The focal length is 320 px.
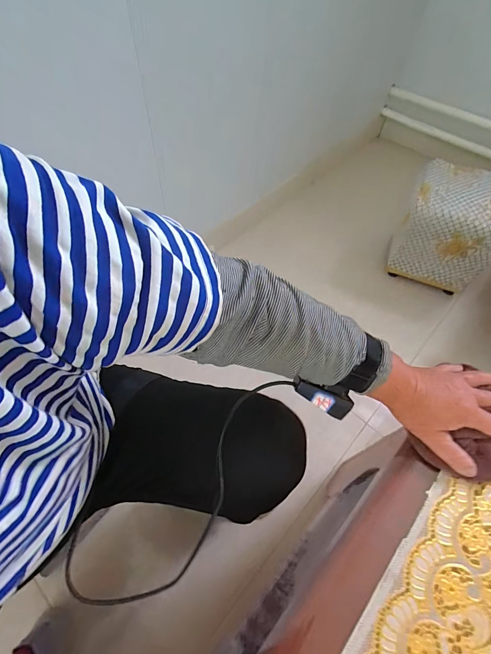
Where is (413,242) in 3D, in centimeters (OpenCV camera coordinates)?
(53.1, -26.8, 104.2)

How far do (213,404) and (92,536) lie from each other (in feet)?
1.843

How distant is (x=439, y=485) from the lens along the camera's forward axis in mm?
369

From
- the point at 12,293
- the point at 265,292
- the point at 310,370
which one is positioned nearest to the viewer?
the point at 12,293

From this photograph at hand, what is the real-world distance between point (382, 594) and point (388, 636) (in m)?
0.030

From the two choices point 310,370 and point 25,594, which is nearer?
point 310,370

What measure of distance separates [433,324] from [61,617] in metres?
1.215

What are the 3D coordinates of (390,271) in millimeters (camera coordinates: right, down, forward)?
(518, -196, 1175)

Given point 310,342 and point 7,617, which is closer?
point 310,342

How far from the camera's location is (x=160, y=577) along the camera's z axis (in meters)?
0.711

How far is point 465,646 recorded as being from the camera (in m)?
0.295

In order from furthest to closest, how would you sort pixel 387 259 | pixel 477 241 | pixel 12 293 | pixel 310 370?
pixel 387 259, pixel 477 241, pixel 310 370, pixel 12 293

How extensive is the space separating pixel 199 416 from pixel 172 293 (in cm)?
29.7

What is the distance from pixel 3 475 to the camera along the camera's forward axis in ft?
0.720

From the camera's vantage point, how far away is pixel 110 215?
0.667ft

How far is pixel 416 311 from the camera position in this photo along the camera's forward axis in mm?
1097

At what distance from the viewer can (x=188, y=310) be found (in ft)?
0.776

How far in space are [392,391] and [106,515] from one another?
76.0cm

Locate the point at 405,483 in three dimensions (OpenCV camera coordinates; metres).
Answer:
(0.184, 0.182, 0.374)

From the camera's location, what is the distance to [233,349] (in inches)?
11.73

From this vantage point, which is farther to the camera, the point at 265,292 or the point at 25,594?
the point at 25,594

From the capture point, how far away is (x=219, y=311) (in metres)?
0.258

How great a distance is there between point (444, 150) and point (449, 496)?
62.37 inches
